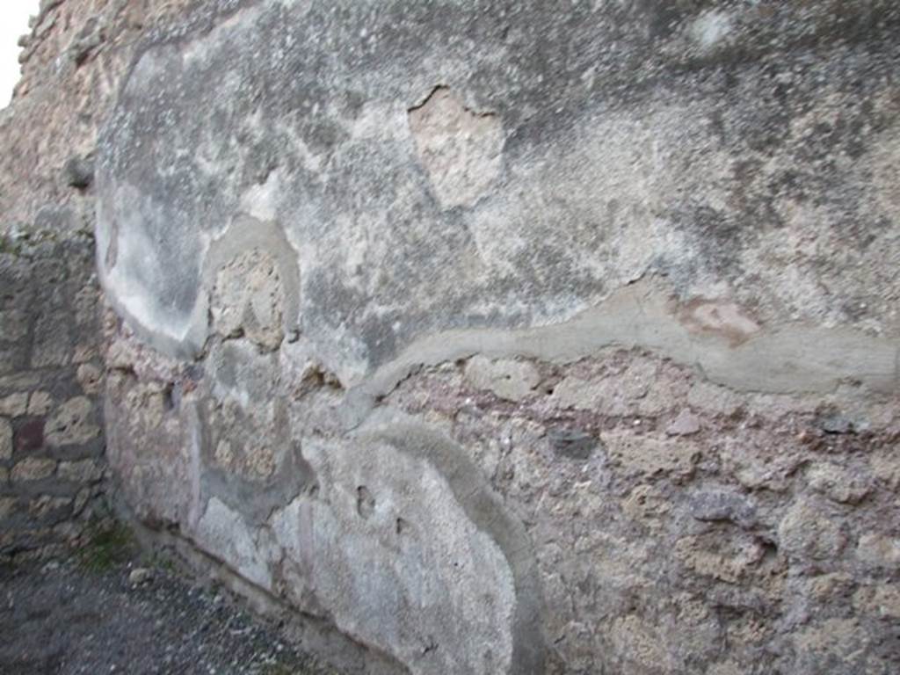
As for the point at column 194, row 476 and the dark stone near column 722, row 508, the farther away is the point at column 194, row 476.
Measured point to point, the dark stone near column 722, row 508 and the point at column 881, row 256 are 2.4 feet apart.
Subtracting the depth of the point at column 881, row 256 from that of the point at column 572, row 521 gives 1.7 feet.
From the viewpoint of this photo, the point at column 228, row 165 is 15.3 feet away.
